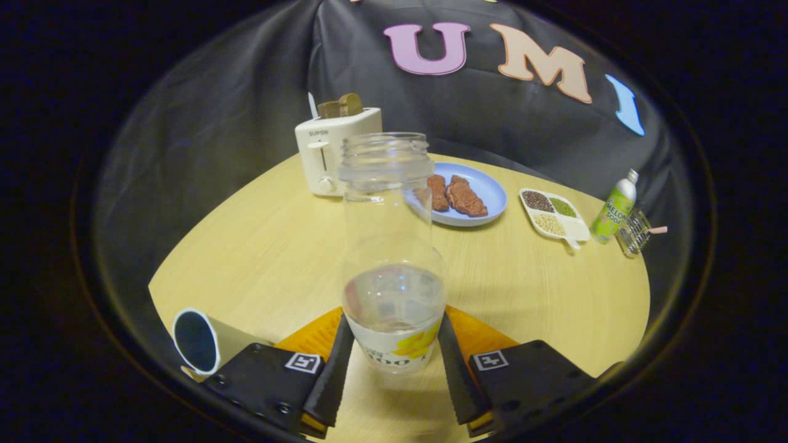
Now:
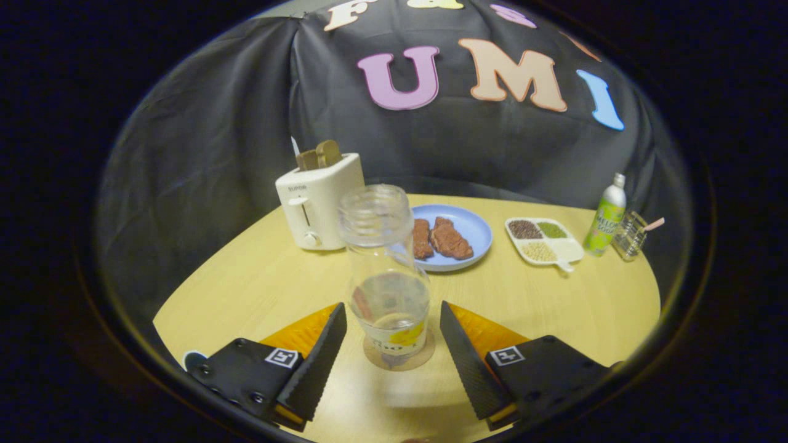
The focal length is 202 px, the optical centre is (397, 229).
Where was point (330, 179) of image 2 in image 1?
[352, 127]
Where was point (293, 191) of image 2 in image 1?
[314, 135]
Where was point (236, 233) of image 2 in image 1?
[244, 185]
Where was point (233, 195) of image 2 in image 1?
[244, 148]
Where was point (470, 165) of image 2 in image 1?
[489, 134]
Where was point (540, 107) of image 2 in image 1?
[566, 95]
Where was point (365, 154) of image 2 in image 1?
[385, 111]
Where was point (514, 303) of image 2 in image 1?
[523, 266]
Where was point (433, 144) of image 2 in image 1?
[455, 109]
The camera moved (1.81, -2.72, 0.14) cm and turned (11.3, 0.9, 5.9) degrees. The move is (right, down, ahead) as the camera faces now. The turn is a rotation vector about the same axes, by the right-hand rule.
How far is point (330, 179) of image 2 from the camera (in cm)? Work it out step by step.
Same point in image 1: (352, 127)
Lens distortion: too large to triangulate
Estimated depth ≈ 30.2 cm
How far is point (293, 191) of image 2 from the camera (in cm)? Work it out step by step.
Same point in image 1: (314, 135)
Lens distortion: too large to triangulate
Estimated depth ≈ 30.0 cm
